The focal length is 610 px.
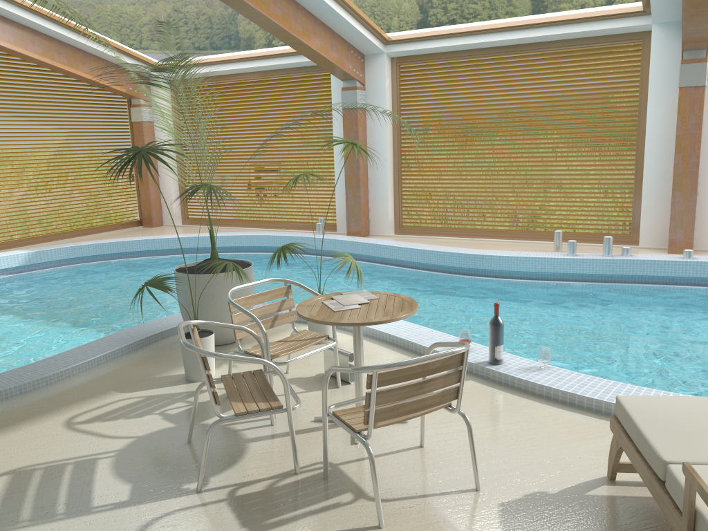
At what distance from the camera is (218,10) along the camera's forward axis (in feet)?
57.0

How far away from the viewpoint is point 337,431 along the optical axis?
11.7 ft

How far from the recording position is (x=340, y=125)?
1074cm

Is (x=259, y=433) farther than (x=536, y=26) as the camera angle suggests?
No

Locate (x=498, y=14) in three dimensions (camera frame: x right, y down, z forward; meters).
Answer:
(3.92, -6.81, 16.66)

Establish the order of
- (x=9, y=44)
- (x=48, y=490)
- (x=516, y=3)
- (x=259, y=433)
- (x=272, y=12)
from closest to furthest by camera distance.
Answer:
1. (x=48, y=490)
2. (x=259, y=433)
3. (x=272, y=12)
4. (x=9, y=44)
5. (x=516, y=3)

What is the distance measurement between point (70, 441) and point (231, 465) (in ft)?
3.43

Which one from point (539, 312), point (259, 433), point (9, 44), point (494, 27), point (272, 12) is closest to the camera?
point (259, 433)

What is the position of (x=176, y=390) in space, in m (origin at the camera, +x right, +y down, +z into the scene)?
(-1.23, 0.86, 4.24)

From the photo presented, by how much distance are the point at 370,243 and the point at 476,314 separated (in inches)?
126

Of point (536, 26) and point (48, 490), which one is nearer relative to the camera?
point (48, 490)

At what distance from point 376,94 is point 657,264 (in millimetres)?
5181

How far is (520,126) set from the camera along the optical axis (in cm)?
974

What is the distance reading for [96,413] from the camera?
12.8 feet

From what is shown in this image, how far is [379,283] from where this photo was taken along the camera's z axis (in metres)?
8.32

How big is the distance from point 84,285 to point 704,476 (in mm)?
8376

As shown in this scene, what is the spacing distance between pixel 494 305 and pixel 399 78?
699 cm

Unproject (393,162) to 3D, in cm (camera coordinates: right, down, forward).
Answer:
(69, -178, 1063)

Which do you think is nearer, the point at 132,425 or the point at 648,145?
the point at 132,425

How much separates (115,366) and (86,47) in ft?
27.6

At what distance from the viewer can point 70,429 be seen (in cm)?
370

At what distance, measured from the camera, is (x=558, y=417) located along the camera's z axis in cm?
363

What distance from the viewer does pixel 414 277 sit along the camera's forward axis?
8.62 m
